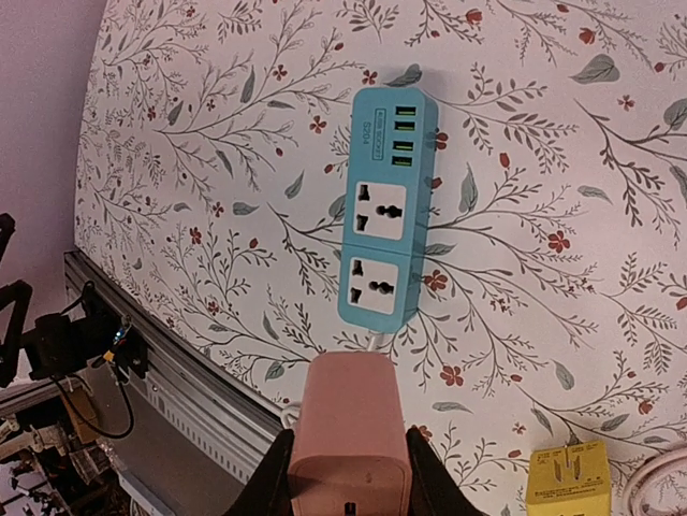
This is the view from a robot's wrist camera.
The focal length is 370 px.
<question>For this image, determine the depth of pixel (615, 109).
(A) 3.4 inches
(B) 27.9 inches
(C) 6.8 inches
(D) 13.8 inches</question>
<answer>(C)</answer>
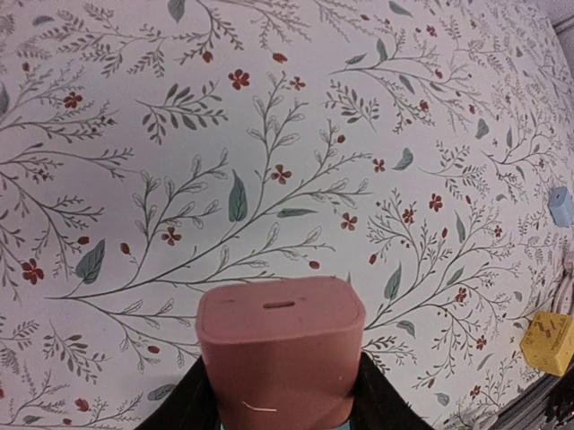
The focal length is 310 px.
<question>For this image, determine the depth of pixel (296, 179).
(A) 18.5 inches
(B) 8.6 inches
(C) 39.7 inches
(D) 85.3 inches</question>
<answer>(B)</answer>
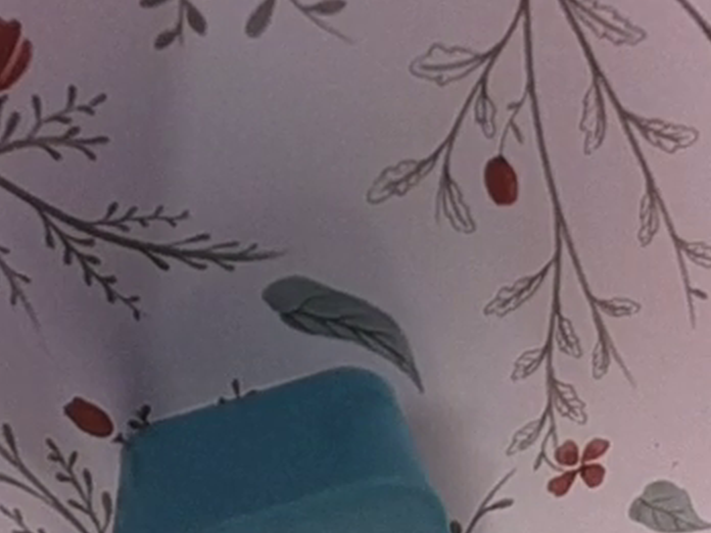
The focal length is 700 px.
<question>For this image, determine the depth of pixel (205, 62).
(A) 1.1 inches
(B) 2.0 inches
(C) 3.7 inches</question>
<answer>(C)</answer>
